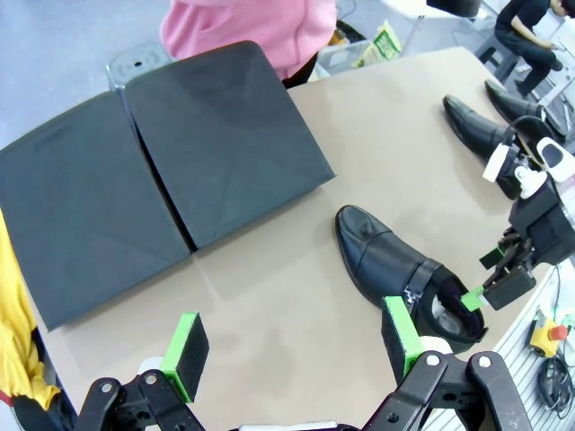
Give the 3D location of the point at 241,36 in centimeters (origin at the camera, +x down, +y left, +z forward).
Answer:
(-31.8, 8.2, 49.6)

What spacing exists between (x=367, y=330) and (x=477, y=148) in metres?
0.446

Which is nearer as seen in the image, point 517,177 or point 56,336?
point 517,177

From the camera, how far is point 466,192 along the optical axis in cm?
56.6

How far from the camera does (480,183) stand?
58.3 cm

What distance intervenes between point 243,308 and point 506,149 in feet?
1.238

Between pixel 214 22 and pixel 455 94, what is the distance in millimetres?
572

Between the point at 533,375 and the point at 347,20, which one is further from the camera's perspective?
the point at 347,20

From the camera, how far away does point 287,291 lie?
17.35 inches

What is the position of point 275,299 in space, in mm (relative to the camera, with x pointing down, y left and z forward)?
(106, 19, 433)

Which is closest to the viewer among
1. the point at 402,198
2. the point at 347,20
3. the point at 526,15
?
the point at 402,198

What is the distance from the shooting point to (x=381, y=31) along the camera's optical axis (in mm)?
1712

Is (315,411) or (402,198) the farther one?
(402,198)

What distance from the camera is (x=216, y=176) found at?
1.318 ft

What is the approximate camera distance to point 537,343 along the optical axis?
22.58 inches

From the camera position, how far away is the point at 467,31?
247.6 cm

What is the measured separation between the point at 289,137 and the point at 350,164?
0.143 meters

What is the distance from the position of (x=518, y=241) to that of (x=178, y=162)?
42.5 centimetres

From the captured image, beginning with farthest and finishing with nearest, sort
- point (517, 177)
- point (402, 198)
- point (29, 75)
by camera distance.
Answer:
point (29, 75) → point (402, 198) → point (517, 177)

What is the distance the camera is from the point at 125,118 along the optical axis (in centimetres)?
37.3

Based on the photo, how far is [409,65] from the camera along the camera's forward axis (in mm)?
686

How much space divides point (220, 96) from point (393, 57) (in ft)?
5.369

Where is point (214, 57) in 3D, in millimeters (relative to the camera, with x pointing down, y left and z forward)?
(-236, 108, 423)
